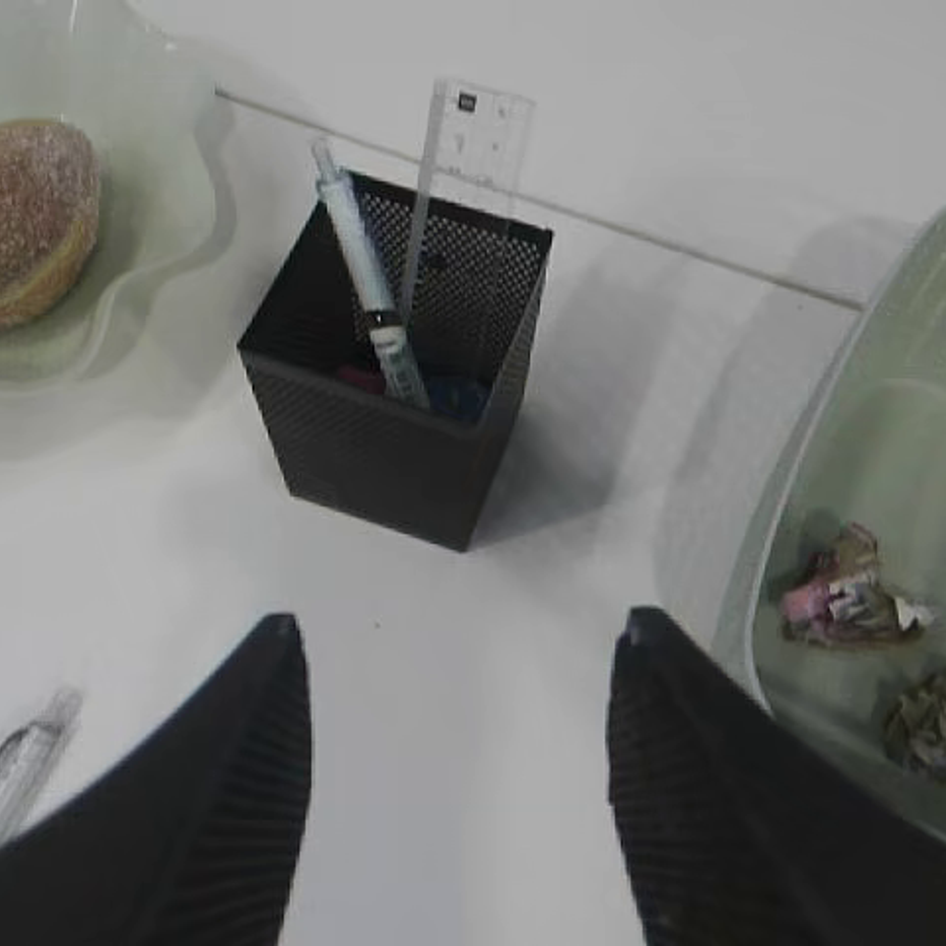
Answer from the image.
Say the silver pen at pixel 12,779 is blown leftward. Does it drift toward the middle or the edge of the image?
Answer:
The edge
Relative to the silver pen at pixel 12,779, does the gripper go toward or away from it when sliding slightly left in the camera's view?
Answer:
Toward
